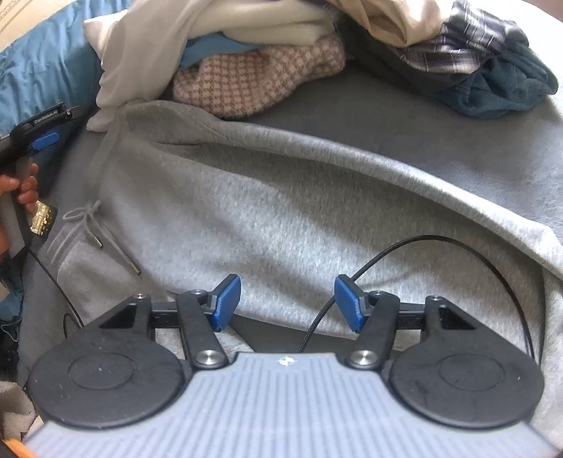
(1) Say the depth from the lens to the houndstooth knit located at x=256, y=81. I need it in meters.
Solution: Approx. 0.285 m
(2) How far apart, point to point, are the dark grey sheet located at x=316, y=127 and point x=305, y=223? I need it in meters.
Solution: Approx. 0.130 m
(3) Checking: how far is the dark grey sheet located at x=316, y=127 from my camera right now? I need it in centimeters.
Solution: Approx. 29.9 cm
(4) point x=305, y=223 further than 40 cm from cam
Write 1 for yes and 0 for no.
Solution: 0
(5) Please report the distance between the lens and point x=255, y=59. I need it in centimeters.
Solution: Approx. 27.4 cm
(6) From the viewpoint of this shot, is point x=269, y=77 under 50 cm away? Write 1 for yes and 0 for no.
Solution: 1
